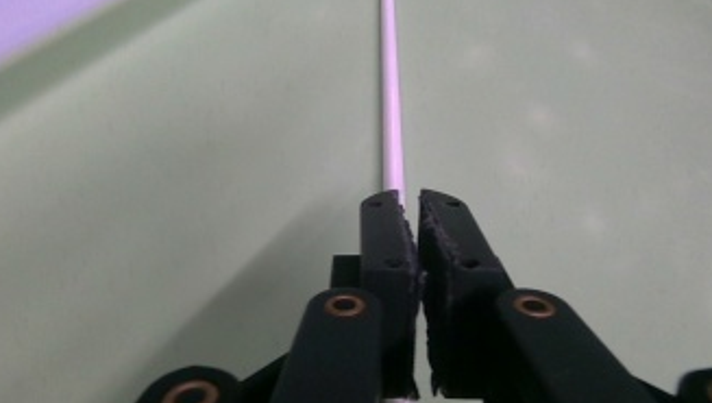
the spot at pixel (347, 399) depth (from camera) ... 5.2 cm
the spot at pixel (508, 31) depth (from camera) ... 19.2 cm
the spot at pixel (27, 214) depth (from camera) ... 12.3 cm
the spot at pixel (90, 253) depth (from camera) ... 12.2 cm
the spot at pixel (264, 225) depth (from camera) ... 13.5 cm
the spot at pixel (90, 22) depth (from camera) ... 14.0 cm
